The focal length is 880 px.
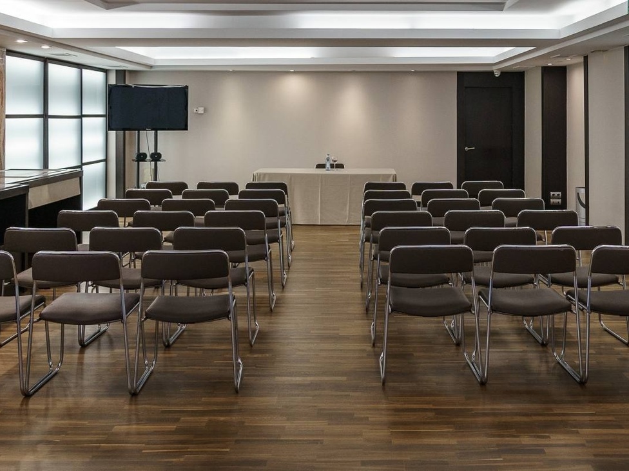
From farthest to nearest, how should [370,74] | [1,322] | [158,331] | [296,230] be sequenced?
1. [370,74]
2. [296,230]
3. [158,331]
4. [1,322]

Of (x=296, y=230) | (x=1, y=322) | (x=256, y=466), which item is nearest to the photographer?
(x=256, y=466)

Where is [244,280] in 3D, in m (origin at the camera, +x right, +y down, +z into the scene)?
(-0.48, 0.31, 6.13)

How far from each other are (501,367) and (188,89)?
10.8m

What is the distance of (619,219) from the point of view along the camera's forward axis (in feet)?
32.6

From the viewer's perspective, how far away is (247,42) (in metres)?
9.87

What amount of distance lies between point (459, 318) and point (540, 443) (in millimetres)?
2128

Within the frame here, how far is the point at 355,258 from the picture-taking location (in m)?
9.94

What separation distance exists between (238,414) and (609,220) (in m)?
7.06

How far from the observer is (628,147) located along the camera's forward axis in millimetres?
9540

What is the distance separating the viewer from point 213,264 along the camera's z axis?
16.1 ft

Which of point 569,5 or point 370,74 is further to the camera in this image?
point 370,74

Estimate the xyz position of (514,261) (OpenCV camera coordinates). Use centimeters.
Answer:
(115, 15, 504)

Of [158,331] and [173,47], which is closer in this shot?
[158,331]

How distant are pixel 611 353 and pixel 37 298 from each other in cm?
367

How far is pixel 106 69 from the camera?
14759mm

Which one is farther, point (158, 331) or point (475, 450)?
point (158, 331)

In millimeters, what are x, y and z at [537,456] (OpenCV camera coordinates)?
(1006, 1000, 3944)

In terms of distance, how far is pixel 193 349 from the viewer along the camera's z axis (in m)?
5.97

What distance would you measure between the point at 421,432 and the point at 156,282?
86.6 inches

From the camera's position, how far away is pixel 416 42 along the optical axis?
9933 mm

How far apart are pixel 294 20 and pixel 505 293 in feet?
17.3

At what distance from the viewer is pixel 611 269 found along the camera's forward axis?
4.98m
